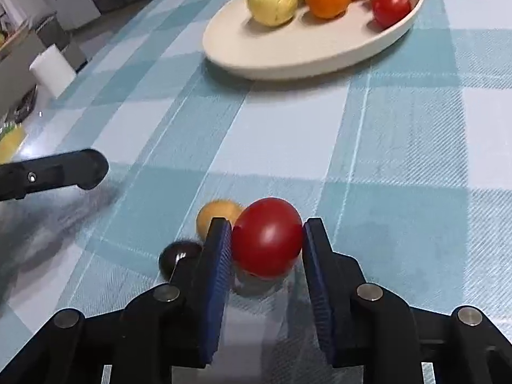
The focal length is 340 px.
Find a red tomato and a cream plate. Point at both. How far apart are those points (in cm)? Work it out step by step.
Red tomato: pixel (266, 232), depth ≈ 11.4 cm
Cream plate: pixel (305, 47), depth ≈ 25.8 cm
Offset in the image plane ≈ 11.4 cm
Depth offset = 25.8 - 11.4 = 14.4 cm
Total distance = √(offset in the image plane² + depth offset²) = √(11.4² + 14.4²) = 18.4 cm
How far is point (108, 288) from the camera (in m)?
0.17
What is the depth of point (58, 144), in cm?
32.1
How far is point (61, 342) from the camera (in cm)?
5.5
